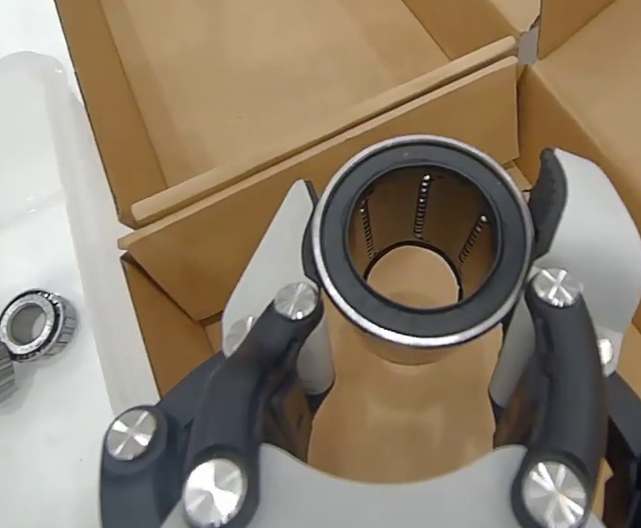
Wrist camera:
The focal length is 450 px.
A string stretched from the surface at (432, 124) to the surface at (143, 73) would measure 217 mm.
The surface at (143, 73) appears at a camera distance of 320 mm.
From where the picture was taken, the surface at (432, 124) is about 211 mm away.
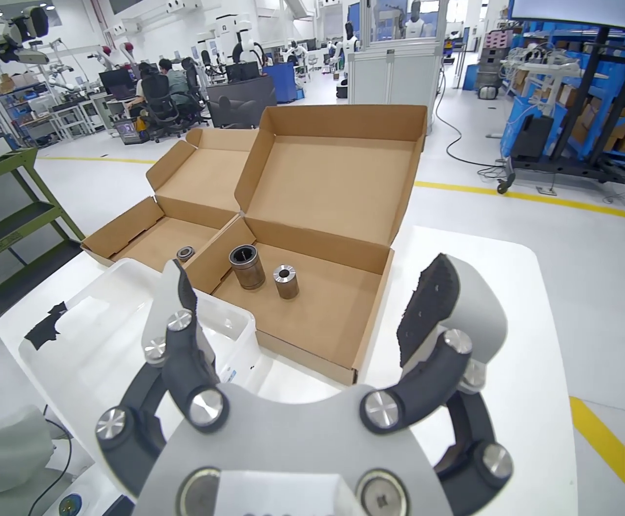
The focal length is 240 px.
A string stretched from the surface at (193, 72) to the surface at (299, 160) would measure 4921 mm.
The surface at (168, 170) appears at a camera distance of 667 mm.
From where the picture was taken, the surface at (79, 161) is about 3562 mm away.
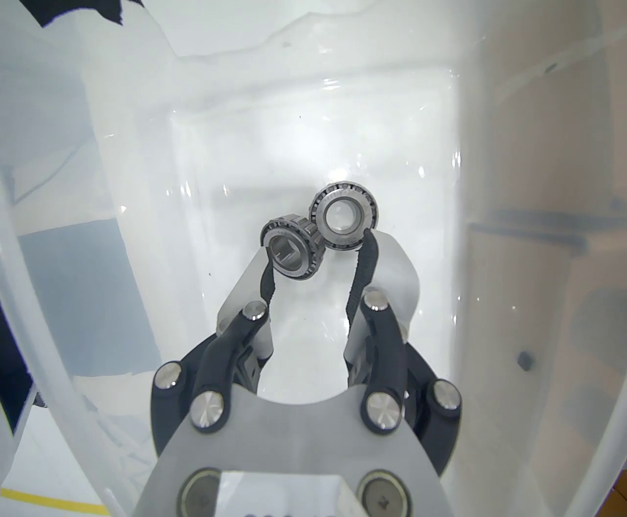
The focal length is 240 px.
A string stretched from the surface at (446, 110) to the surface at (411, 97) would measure 21 mm.
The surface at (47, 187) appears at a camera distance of 155 mm.
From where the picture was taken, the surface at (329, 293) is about 157 mm away.
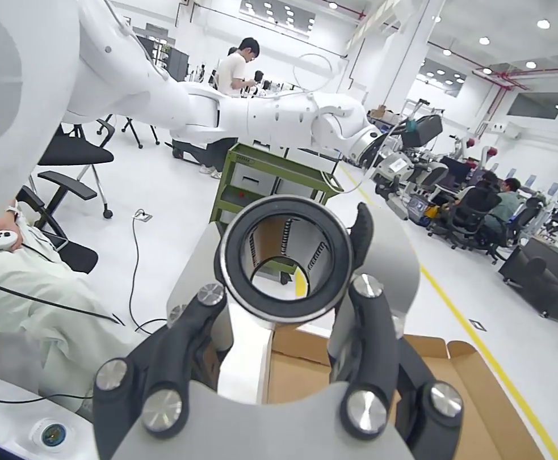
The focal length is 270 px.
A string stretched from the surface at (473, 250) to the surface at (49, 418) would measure 5398 mm.
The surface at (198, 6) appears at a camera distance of 5607 mm.
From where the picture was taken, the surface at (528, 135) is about 5560 mm away.
